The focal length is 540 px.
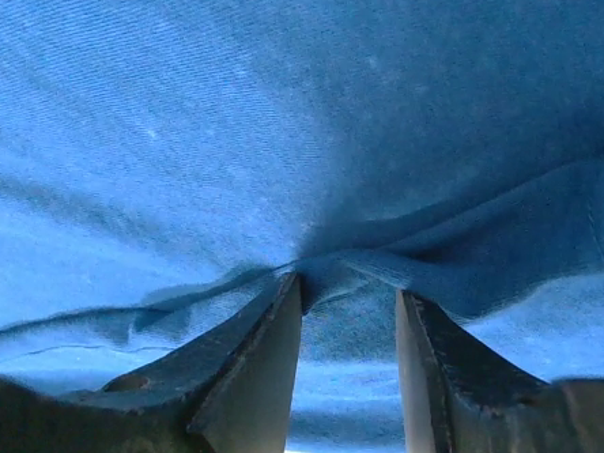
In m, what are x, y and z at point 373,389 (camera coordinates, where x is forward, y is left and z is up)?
(0.188, -0.025, -0.058)

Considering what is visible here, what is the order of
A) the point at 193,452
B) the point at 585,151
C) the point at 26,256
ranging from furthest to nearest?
the point at 26,256 → the point at 585,151 → the point at 193,452

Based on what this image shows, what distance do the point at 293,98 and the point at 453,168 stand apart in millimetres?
36

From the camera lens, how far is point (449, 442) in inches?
2.27

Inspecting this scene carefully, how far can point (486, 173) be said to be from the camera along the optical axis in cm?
10.8

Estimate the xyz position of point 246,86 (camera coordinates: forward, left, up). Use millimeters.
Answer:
(107, 11, 28)

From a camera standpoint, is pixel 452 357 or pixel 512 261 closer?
pixel 452 357

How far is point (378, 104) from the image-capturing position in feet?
0.335

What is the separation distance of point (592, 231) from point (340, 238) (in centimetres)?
6.0

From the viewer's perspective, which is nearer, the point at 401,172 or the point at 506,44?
the point at 506,44

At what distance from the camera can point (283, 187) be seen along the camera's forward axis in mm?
128

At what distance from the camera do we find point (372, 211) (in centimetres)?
12.6

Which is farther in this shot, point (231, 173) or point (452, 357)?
point (231, 173)

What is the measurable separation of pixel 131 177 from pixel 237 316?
0.051 m

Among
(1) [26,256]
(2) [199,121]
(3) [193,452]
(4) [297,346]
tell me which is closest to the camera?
(3) [193,452]

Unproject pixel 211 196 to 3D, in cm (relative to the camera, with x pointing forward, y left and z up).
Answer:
(13.8, 2.2, 0.8)

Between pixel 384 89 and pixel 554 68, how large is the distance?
3.0 centimetres

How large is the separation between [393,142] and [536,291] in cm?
4.6

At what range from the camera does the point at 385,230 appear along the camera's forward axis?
13.0cm

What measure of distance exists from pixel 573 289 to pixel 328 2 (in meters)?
0.086

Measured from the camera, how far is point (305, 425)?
0.720 ft

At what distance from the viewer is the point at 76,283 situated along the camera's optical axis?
0.193 m

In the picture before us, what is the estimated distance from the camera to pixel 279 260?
0.493ft
